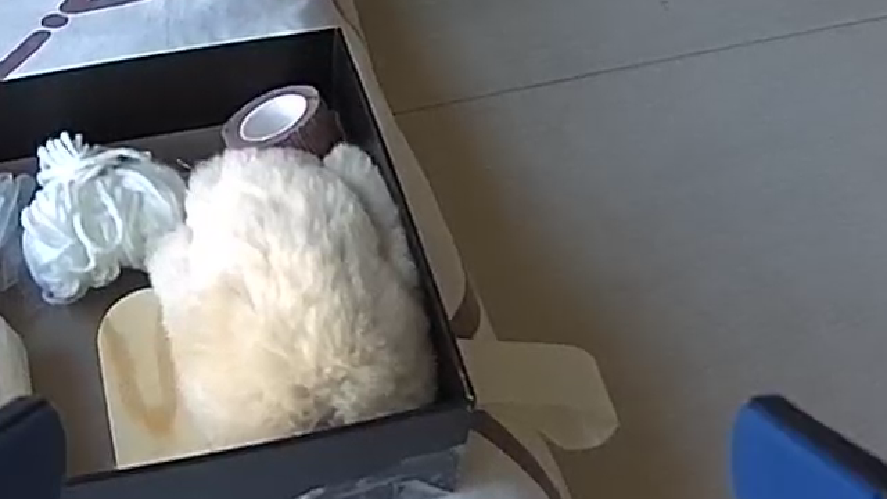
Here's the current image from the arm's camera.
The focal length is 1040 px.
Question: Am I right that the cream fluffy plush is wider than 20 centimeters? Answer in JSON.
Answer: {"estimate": false}

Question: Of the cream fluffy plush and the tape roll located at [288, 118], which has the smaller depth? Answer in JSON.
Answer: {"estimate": "cream fluffy plush"}

